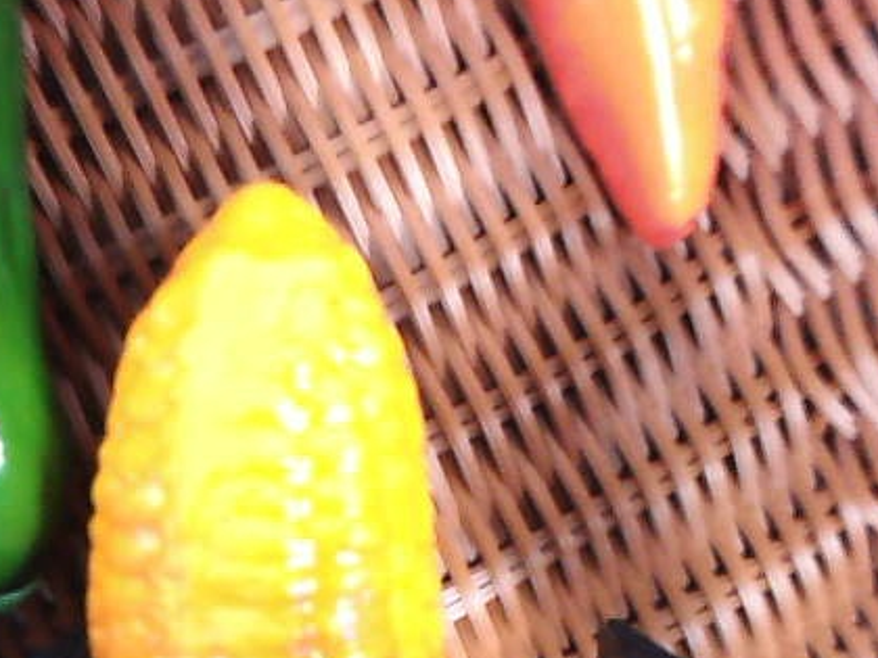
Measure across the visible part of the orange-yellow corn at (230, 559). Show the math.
True size ≈ 3.8 cm
Edge pixels: (88, 567), (435, 548)
Apparent size = √((435 - 88)² + (567 - 548)²) = 348 px
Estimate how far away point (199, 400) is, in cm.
9.8
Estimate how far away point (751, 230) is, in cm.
14.2
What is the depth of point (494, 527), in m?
0.145
